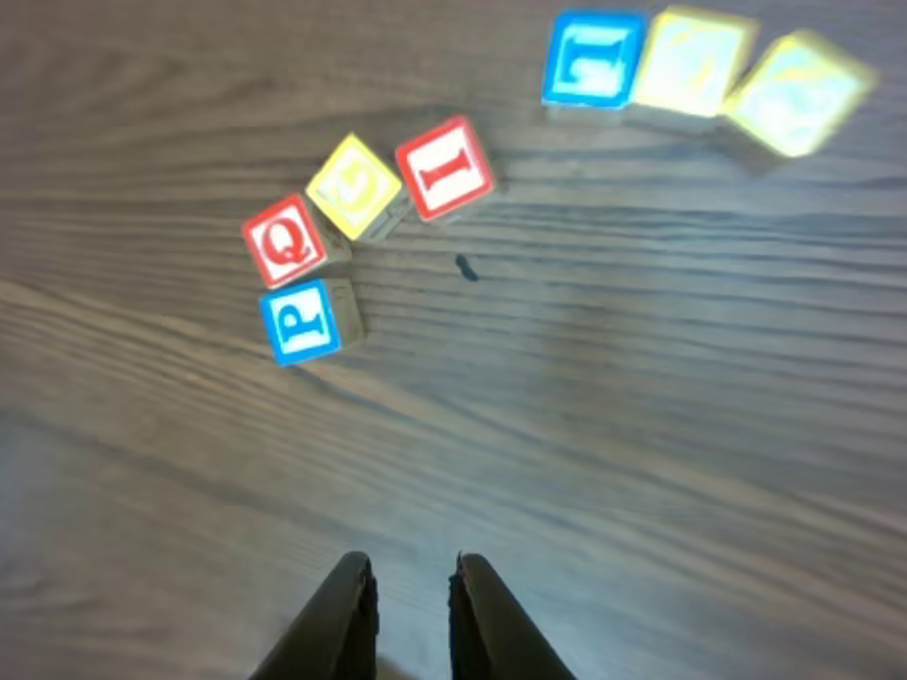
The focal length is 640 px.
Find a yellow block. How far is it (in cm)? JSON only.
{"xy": [807, 85], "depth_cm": 19.9}
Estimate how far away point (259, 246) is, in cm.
26.1
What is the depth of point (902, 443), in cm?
23.1
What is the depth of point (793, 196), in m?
0.231
